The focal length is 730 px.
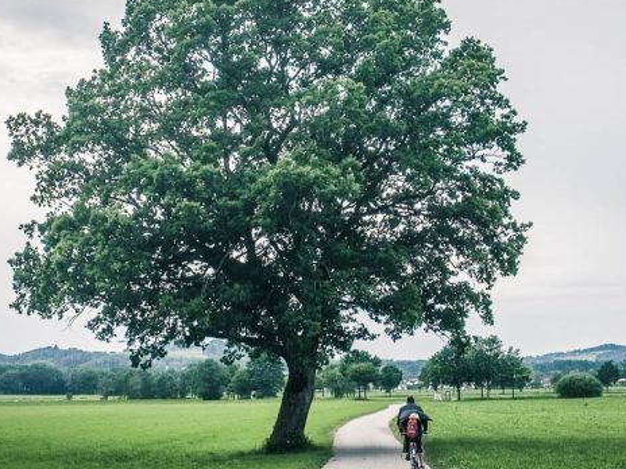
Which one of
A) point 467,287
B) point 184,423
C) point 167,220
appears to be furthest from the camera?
point 184,423

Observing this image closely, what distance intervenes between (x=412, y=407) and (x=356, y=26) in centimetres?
1634

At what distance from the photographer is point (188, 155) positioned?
30.1 metres

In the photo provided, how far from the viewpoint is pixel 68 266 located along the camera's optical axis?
28.4m

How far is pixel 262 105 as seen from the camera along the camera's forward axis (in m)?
30.2

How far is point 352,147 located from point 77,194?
12085 mm

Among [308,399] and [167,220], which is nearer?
[167,220]

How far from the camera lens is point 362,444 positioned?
120 feet

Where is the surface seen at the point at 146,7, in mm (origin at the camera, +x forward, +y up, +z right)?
(32356, 9868, -7146)

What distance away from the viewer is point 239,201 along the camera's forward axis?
26832 mm

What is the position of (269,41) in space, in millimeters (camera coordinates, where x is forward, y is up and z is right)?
(30764, 8117, -1802)

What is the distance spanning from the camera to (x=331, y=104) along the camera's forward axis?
28049 millimetres

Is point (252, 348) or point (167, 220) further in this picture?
point (252, 348)

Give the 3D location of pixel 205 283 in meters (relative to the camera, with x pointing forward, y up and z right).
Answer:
(29.94, -1.92, -4.20)

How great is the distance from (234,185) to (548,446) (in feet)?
58.2

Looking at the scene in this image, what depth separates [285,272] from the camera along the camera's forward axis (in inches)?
1202

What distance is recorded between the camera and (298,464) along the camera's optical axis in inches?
1035

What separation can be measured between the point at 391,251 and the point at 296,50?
29.7 ft

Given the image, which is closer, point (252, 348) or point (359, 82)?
point (359, 82)

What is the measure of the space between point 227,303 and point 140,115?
881 centimetres

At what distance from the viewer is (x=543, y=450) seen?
29.8 meters

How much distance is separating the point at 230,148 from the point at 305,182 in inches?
206

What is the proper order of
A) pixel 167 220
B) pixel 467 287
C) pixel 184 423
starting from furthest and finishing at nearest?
pixel 184 423 → pixel 467 287 → pixel 167 220
